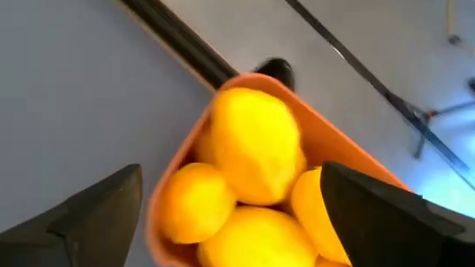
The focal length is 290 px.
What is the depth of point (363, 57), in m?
1.703
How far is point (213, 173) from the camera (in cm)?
18.8
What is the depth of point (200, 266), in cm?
20.4
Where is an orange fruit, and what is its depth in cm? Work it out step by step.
Location: (306, 200)
Edge pixels: (302, 174), (328, 259)
Size in the image = √((328 - 302)² + (259 - 174)²) = 89 px
Physical size ≈ 6.4 cm
Depth = focal length × physical size / size in the image = 290 × 6.4 / 89 = 20.9 cm
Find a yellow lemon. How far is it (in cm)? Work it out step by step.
Location: (256, 256)
Edge pixels: (199, 247), (314, 250)
Size in the image = √((314 - 199)² + (250 - 247)²) = 115 px
Physical size ≈ 8.3 cm
Depth = focal length × physical size / size in the image = 290 × 8.3 / 115 = 20.9 cm
